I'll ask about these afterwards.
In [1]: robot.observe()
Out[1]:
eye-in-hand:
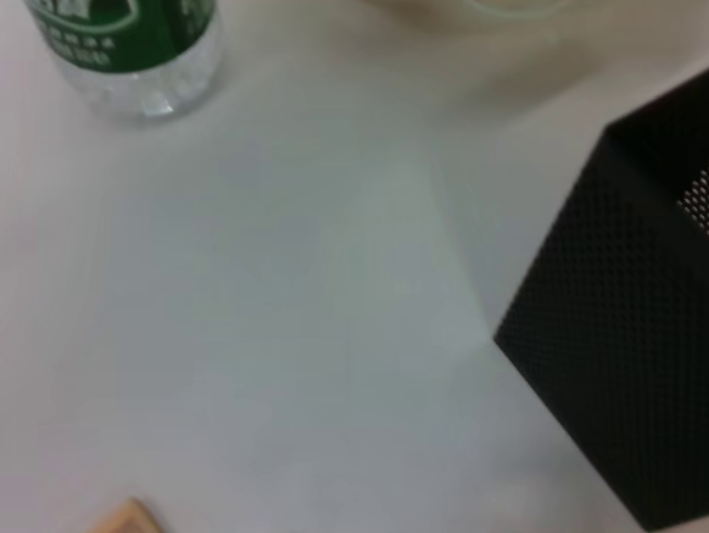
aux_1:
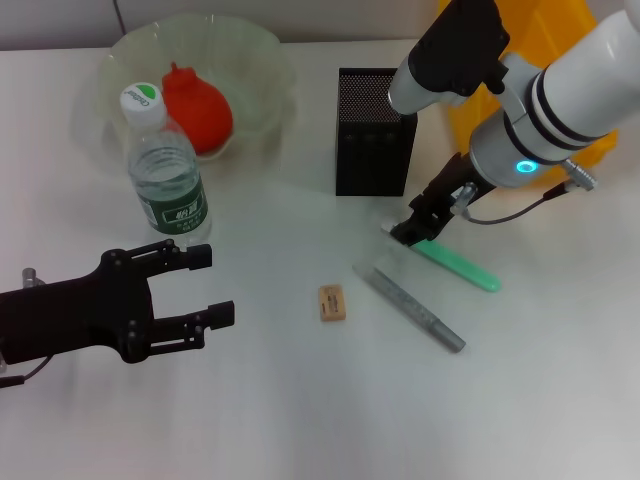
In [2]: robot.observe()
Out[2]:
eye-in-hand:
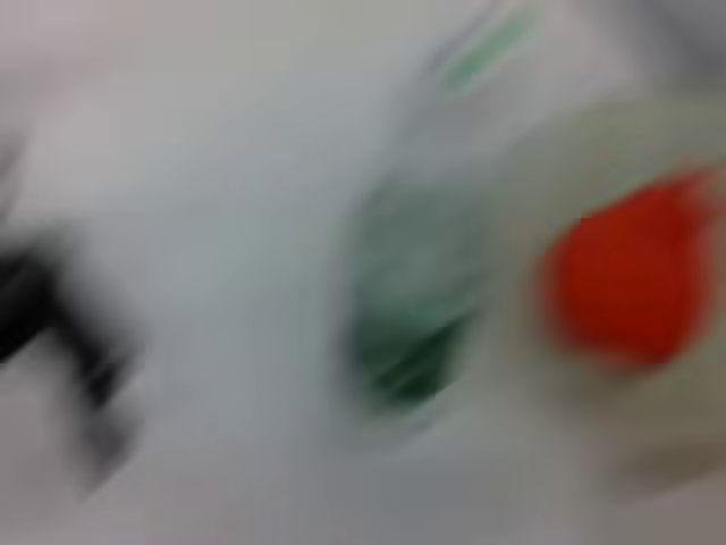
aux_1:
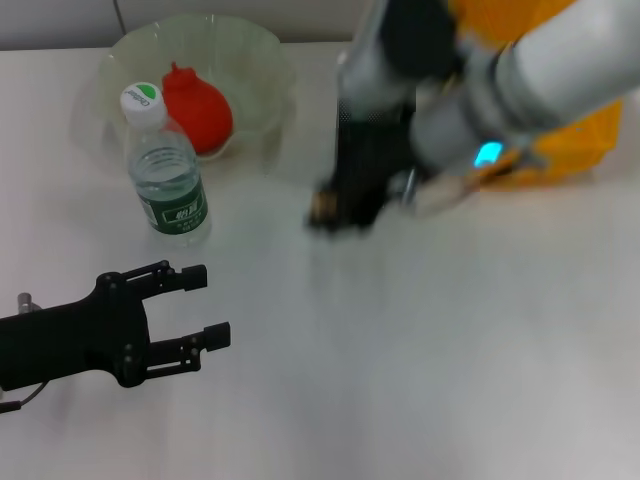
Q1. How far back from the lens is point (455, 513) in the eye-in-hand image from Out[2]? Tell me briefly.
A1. Somewhere near 30.2cm.

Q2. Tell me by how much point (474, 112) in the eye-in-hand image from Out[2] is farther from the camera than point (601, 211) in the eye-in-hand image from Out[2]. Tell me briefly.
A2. 12.0cm farther.

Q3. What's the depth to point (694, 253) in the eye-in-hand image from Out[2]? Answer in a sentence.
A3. The depth is 31.9cm.

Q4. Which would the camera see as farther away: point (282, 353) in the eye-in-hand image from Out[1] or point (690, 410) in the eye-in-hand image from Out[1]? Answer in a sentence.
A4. Point (282, 353) in the eye-in-hand image from Out[1] is farther.

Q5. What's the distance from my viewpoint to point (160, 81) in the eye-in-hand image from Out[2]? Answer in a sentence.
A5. It's roughly 47.4cm from the lens.

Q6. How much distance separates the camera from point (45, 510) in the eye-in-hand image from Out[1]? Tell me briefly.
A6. Around 21.1cm.

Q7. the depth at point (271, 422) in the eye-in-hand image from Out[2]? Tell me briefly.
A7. About 32.5cm from the camera.

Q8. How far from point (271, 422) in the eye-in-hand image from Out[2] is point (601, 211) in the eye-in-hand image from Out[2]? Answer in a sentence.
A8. It's about 19.0cm.

